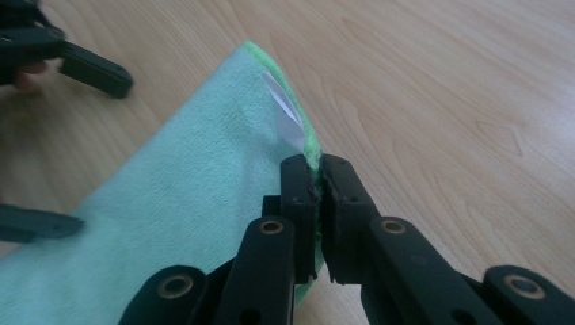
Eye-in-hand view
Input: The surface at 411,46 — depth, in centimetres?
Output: 21.6 centimeters
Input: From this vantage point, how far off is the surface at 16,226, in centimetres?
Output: 13.5 centimeters
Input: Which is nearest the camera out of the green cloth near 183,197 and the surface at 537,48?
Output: the green cloth near 183,197
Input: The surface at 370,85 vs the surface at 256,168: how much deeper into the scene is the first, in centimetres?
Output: 5.0 centimeters
